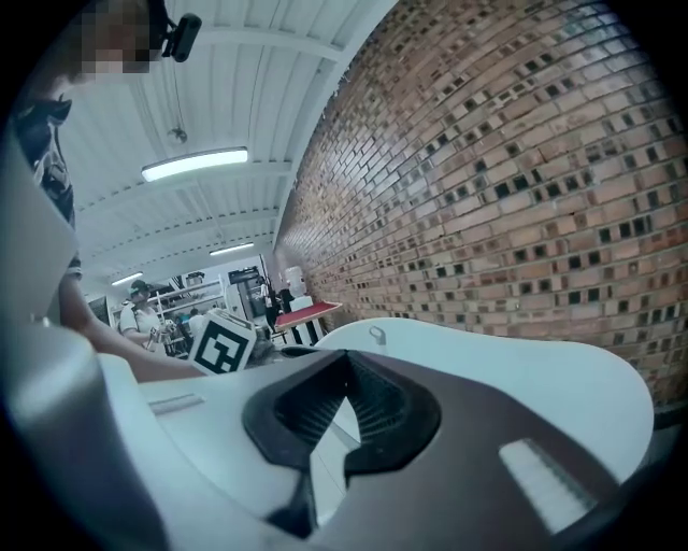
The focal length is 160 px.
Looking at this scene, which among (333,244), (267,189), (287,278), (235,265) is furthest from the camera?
(235,265)

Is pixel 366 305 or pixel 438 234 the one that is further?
pixel 366 305

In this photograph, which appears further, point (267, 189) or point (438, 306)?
point (267, 189)

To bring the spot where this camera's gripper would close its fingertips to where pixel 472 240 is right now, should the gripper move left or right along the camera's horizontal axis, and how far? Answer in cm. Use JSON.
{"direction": "right", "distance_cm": 50.5}

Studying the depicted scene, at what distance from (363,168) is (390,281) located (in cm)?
74.8

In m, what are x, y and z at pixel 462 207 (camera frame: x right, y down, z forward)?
(0.462, -0.249, 0.554)

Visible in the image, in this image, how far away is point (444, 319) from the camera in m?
0.739

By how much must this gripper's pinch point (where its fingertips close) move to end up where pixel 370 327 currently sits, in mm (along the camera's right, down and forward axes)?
(147, 314, 873)

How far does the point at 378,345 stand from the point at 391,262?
50.2cm

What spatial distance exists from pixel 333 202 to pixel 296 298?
1.473 metres

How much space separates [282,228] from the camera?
330.8 centimetres

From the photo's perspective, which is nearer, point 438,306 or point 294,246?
point 438,306

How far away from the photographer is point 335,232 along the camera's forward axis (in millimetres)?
1439

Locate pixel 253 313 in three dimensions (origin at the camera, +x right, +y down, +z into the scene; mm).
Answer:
(-3179, 1497, 4914)

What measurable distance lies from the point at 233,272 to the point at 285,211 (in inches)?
119.49

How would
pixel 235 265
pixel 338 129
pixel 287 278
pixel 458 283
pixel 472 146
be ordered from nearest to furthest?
pixel 472 146 < pixel 458 283 < pixel 338 129 < pixel 287 278 < pixel 235 265

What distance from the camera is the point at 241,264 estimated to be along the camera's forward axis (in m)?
4.541

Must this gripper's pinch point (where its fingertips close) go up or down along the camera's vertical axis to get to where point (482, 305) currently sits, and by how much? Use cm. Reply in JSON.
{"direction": "down", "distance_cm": 10.0}

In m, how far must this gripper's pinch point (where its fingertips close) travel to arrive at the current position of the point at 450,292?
0.758

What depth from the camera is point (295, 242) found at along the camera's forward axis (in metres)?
2.647

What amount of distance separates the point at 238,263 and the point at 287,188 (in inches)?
134.38

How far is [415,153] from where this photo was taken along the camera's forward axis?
64.5 cm

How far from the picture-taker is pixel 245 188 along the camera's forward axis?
241.7 centimetres

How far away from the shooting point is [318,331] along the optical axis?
2177mm

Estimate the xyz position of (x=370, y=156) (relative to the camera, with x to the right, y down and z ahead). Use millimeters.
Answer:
(137, -688, 878)

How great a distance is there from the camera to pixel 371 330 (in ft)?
3.149

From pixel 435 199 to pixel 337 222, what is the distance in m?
0.891
